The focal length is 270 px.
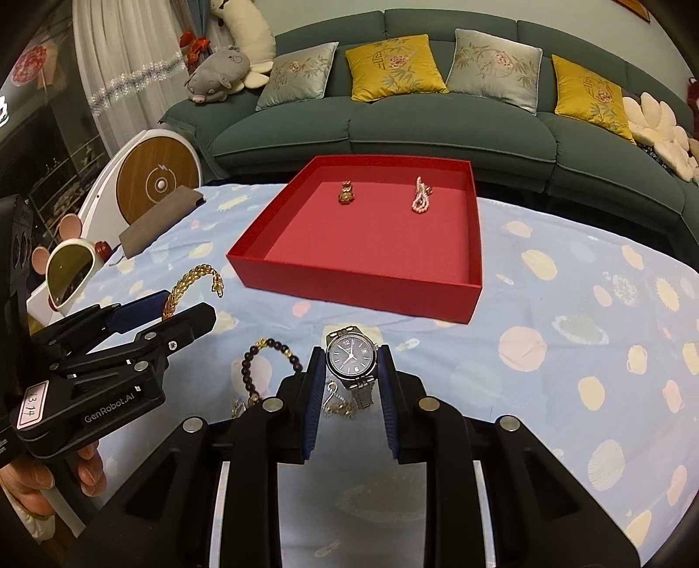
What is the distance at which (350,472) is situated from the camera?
153mm

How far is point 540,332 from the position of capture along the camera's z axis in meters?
0.20

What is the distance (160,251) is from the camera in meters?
0.37

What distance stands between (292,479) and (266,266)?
184mm

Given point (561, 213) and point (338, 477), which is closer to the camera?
point (338, 477)

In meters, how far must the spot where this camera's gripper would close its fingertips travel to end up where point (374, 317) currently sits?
0.11

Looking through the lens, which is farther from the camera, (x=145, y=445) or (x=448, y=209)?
(x=448, y=209)

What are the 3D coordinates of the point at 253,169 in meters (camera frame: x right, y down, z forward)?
(-0.444, -0.528, 1.108)

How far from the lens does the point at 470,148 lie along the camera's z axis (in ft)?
2.25

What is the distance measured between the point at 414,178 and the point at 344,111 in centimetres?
70.5

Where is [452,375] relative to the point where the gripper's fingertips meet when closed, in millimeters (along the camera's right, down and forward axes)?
(78, 35, 60)

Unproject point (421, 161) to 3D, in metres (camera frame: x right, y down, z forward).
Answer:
(0.103, -0.174, 0.348)

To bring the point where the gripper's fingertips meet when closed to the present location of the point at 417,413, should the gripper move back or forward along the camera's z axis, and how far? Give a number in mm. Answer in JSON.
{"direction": "back", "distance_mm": 58}

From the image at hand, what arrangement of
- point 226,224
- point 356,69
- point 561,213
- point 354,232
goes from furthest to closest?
point 356,69
point 561,213
point 226,224
point 354,232

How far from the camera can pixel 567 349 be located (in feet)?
0.58

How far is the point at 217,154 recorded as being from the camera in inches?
41.43

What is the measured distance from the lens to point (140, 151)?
755mm

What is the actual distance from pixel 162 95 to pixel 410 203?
1.64 m

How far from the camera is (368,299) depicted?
23.2 centimetres

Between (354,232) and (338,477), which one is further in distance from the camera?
(354,232)

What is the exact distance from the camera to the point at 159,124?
1038 millimetres

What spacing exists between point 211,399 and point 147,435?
0.09m

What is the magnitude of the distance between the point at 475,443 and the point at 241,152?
1.23 m

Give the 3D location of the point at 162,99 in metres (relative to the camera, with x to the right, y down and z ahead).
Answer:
(-1.078, -1.059, 0.986)

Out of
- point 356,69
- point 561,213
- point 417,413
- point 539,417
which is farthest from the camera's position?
point 356,69

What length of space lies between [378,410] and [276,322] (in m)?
0.13

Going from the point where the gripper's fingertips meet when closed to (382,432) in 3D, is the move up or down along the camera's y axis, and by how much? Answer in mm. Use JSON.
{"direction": "down", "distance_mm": 70}
